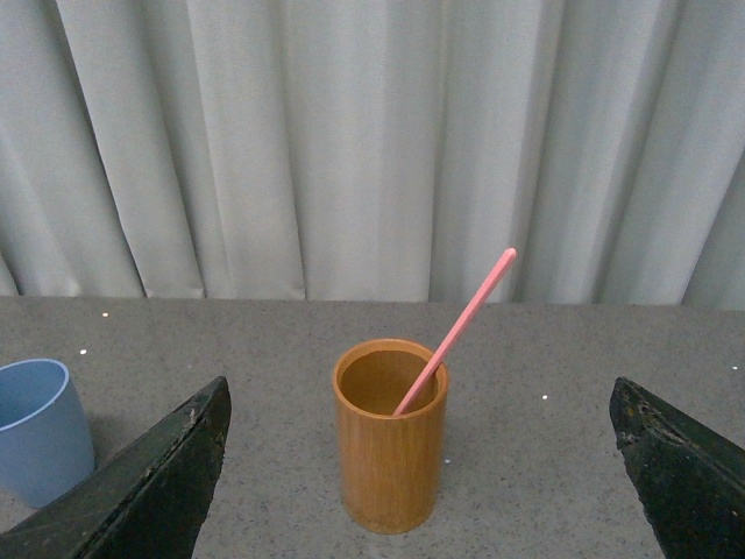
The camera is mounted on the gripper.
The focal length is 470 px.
narrower than 150 millimetres, the cup @ [389, 454]? Write 1 for yes and 0 for no.
1
What is the real-world size of the cup @ [389, 454] at its longest?
147 millimetres
